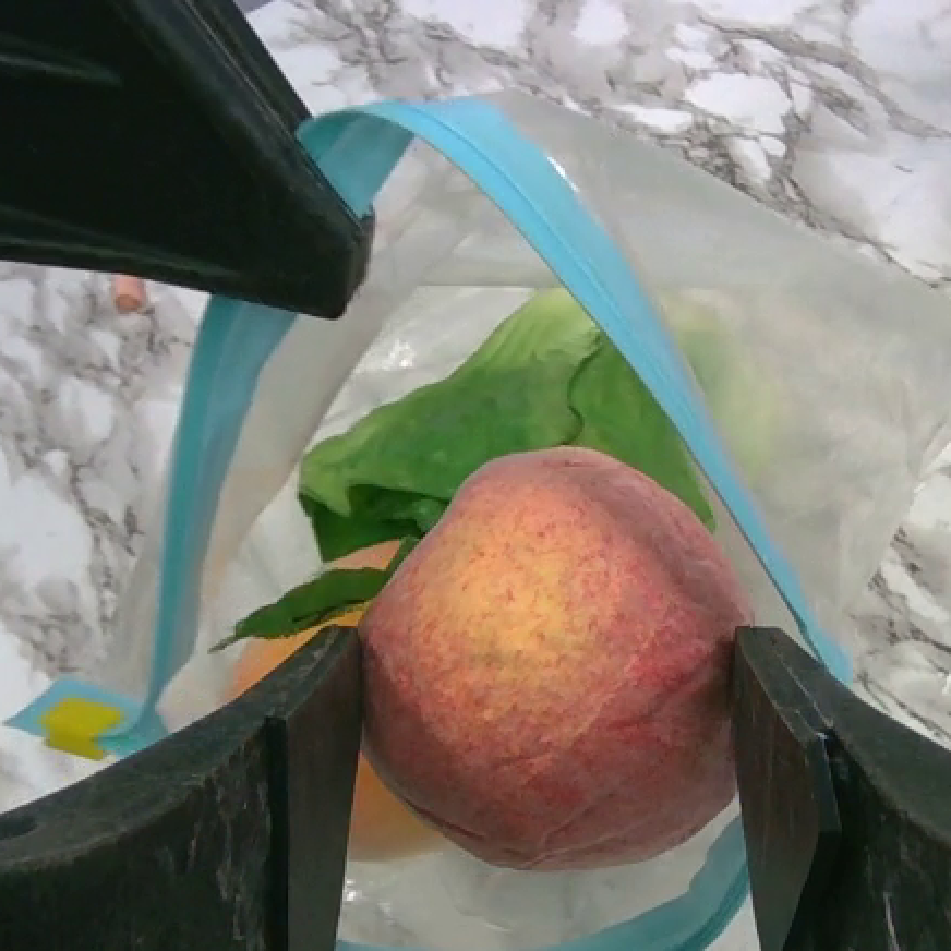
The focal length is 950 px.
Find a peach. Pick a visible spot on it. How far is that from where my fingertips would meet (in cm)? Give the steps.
Where the fingertips would meet: at (554, 646), depth ~ 14.9 cm
Peach: at (548, 622), depth ~ 13.2 cm
Ahead = object depth - fingertip depth = 13.2 - 14.9 = -1.7 cm
Right of the fingertips ~ 0.0 cm
Down from the fingertips ~ -0.5 cm
Distance = sqrt(ahead**2 + right**2 + down**2) = sqrt((-1.7)**2 + 0.0**2 + (-0.5)**2) = 1.8 cm
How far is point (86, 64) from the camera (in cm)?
10.8
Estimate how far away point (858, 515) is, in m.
0.349
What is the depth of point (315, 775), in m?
0.109
